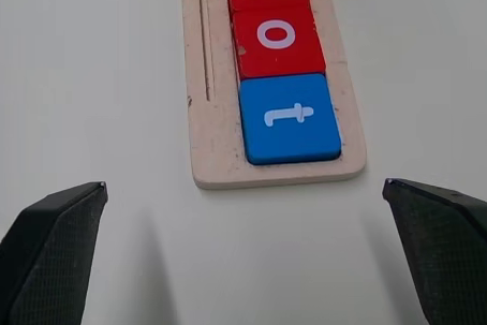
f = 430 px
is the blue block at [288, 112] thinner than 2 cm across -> Nope.
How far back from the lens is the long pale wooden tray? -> 14.6 cm.
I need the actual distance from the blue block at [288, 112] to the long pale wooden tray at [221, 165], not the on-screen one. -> 2.9 cm.
